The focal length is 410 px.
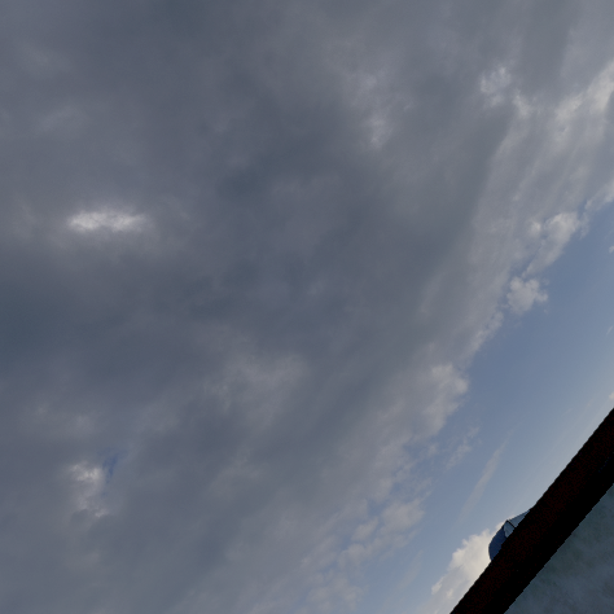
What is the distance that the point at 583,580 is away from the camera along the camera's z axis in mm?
2615

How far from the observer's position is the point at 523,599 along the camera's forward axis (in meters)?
2.85

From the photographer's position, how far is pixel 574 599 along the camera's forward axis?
263 centimetres

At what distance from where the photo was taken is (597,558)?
258 cm

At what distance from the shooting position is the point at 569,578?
268cm
